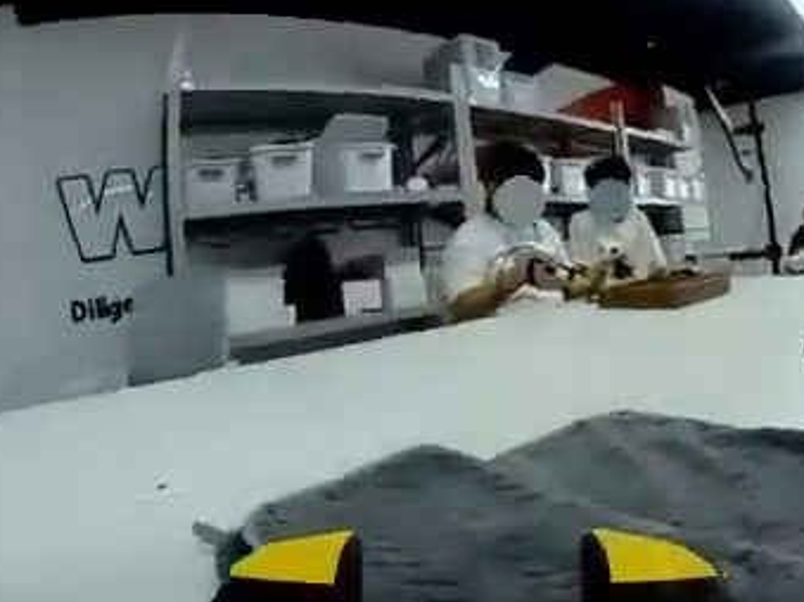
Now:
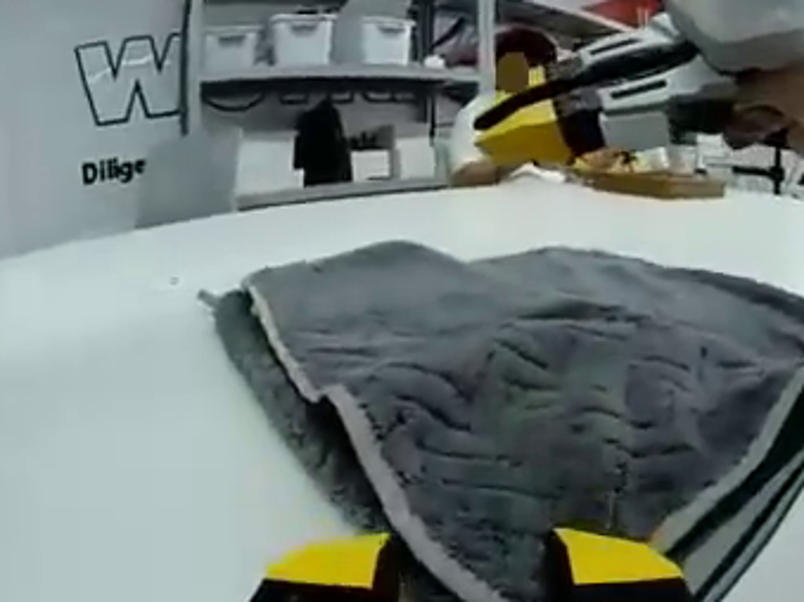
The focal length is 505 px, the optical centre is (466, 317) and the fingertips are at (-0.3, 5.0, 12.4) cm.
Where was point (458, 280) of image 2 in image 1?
[505, 507]
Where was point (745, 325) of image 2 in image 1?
out of view
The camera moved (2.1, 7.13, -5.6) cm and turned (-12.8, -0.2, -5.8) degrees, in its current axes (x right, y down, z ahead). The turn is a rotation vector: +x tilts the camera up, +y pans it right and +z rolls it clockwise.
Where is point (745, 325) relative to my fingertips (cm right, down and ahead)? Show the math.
In image 1: out of view, so can't triangulate
Depth by eye ≈ 28.5 cm
Right of the camera ≈ 17.7 cm
Down from the camera ≈ 0.5 cm
From the fingertips = (right, down, depth) - fingertips = (17.7, 0.5, 28.5) - (-0.3, 5.0, 12.4) = (18.0, -4.5, 16.1) cm
Would the fingertips close on that exact spot? no
